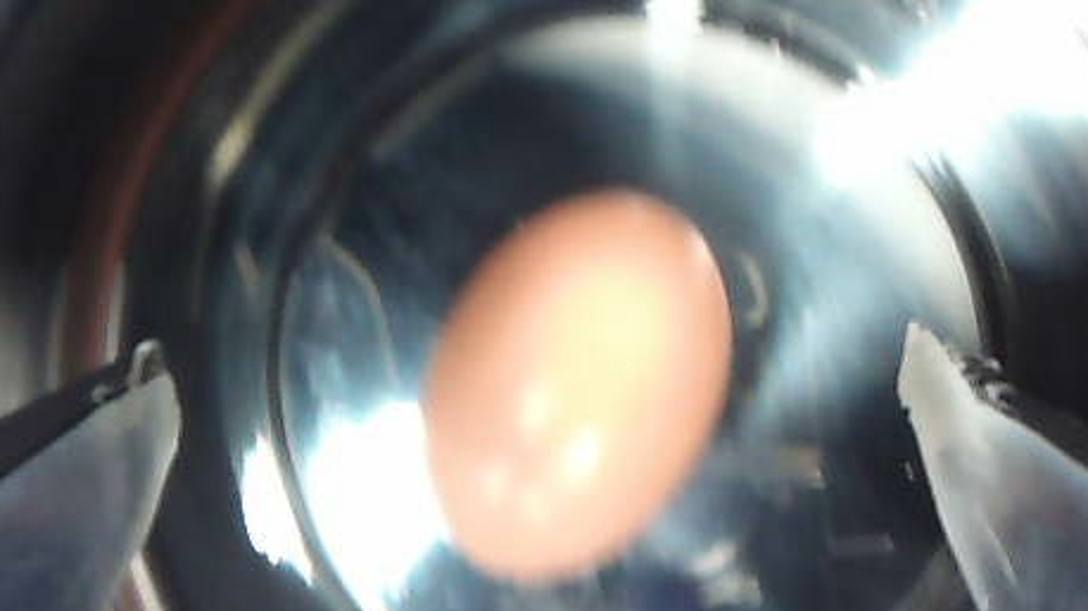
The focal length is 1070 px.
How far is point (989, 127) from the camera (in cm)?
18.1
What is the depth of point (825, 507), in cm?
18.7
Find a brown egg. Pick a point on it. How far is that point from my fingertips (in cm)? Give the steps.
Where the fingertips would meet: at (550, 374), depth ≈ 13.4 cm
Brown egg: at (576, 379), depth ≈ 14.2 cm
Forward = object depth - fingertip depth = 14.2 - 13.4 = 0.8 cm
Right of the fingertips ≈ 0.3 cm
Down from the fingertips ≈ 0.2 cm
Distance = √(forward² + right² + down²) = √(0.8² + 0.3² + 0.2²) = 0.9 cm
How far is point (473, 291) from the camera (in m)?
0.16
